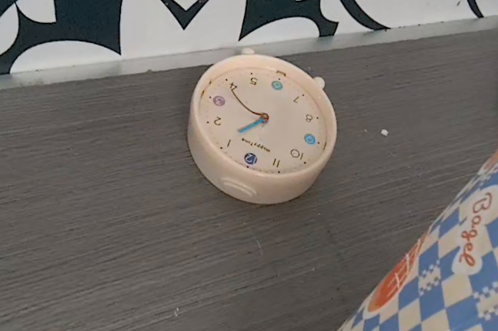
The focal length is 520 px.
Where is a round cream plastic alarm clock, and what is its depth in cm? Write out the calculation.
Pixel: (260, 124)
Edges: (191, 106), (331, 153)
Span in pixels = √((331 - 191)² + (153 - 106)²) = 148 px
Real span ≈ 12.1 cm
Distance = focal length × real span / span in pixels = 520 × 12.1 / 148 = 42.5 cm
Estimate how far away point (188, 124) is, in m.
0.419
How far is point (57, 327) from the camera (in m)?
0.343
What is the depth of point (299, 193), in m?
0.431
